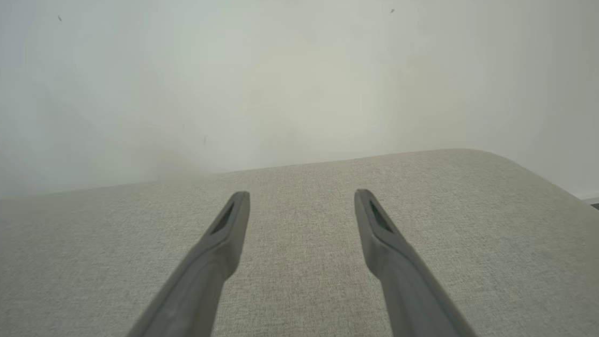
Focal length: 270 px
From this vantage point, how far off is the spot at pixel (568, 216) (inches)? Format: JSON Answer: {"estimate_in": 9.2}
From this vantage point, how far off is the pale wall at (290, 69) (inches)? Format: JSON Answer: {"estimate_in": 20.3}
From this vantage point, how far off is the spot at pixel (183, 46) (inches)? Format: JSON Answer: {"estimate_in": 19.5}
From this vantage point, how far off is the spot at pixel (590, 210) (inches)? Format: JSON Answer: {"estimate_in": 9.5}
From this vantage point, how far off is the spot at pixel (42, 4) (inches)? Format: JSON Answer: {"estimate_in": 18.1}
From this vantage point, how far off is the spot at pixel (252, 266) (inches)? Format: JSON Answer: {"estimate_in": 8.2}
